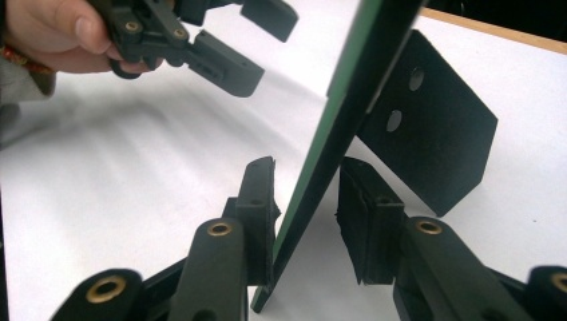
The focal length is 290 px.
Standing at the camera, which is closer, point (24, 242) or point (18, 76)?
point (24, 242)

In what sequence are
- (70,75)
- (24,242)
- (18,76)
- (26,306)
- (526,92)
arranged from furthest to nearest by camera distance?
(70,75)
(526,92)
(18,76)
(24,242)
(26,306)

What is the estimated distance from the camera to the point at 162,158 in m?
0.21

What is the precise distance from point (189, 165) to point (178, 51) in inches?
3.21

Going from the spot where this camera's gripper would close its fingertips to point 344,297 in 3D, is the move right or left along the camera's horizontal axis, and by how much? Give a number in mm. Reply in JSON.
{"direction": "right", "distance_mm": 21}

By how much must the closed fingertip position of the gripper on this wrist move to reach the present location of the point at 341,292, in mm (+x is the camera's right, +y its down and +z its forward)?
(20, 56, 31)

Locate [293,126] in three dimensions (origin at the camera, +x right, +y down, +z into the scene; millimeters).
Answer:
(9, -28, 233)

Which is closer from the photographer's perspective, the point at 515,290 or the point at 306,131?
the point at 515,290

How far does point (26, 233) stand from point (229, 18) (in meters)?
0.35

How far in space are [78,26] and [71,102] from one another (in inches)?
5.43

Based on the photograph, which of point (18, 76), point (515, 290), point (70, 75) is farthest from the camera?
point (70, 75)

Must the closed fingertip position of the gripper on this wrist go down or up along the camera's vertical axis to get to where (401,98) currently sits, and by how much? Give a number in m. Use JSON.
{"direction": "up", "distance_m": 0.036}

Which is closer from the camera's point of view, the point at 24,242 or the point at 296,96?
the point at 24,242

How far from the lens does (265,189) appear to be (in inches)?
3.19

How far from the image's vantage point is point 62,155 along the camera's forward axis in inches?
8.73

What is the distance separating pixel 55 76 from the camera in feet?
0.81

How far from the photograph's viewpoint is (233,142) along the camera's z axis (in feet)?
0.73

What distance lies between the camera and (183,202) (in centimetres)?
18.4

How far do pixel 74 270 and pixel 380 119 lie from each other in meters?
0.17

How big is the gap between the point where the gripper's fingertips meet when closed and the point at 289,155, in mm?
98

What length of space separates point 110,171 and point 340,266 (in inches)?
6.69

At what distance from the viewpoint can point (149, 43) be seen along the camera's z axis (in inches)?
5.96

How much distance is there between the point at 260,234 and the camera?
0.241ft

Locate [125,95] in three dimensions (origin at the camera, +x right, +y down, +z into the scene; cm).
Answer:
(-15.2, -6.4, 27.9)

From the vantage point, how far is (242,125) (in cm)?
23.7

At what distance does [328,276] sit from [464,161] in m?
0.10

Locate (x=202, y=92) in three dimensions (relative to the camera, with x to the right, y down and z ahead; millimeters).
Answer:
(-76, -65, 277)
